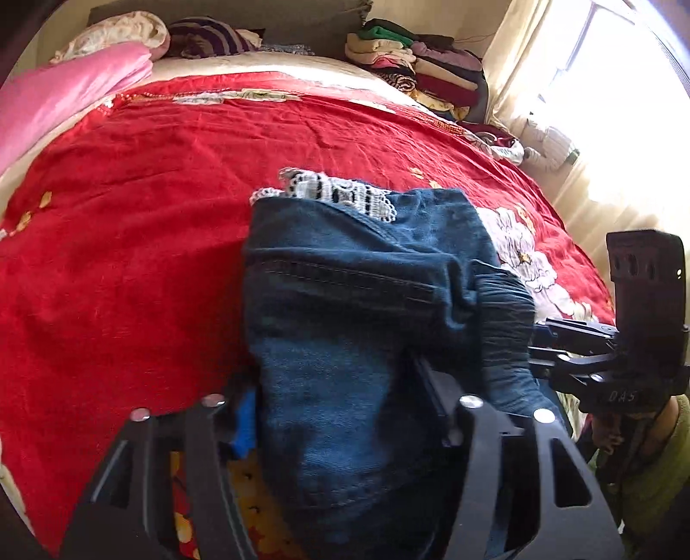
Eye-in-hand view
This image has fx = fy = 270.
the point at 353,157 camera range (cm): 24.8
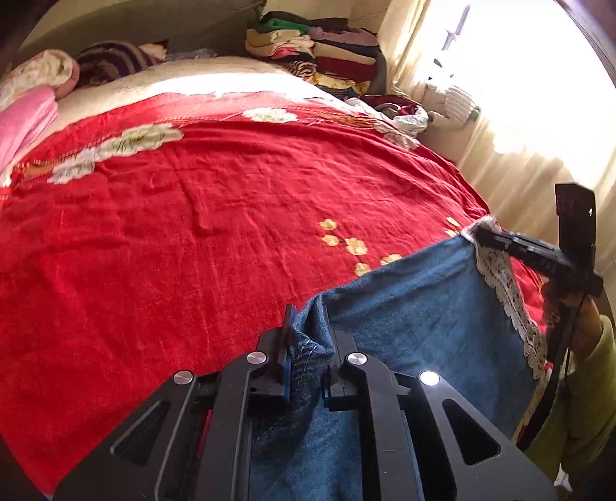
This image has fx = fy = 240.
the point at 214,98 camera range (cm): 39.3
